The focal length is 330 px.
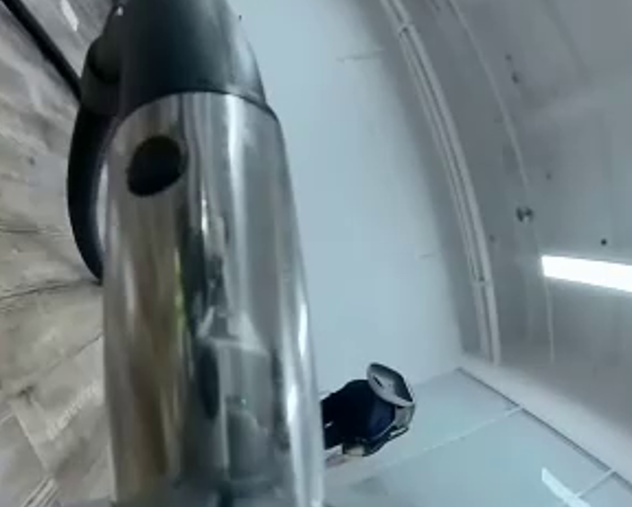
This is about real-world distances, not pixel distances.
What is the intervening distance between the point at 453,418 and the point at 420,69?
3.481m

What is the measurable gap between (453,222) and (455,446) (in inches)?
98.02

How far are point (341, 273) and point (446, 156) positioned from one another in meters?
1.681

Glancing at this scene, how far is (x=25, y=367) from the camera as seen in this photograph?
27.4 centimetres

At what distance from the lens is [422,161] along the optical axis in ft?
13.156

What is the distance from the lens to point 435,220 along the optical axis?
4.055 m

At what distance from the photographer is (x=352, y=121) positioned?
3.780 metres

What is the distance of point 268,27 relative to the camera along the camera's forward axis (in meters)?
3.539

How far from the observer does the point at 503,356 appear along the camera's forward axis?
3.886 meters

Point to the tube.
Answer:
[192, 297]

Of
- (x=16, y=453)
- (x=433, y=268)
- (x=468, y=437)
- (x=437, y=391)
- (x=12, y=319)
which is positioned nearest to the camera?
(x=16, y=453)

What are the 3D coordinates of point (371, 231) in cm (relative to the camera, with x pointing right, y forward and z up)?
(61.1, 383.2, 24.3)

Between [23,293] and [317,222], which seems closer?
[23,293]

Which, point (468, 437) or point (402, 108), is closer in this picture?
point (468, 437)

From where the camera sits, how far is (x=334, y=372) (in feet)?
12.207

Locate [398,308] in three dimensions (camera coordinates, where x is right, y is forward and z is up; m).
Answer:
(0.953, 3.914, -0.604)

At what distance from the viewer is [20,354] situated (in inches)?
10.82

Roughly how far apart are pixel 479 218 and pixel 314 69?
231.7 centimetres
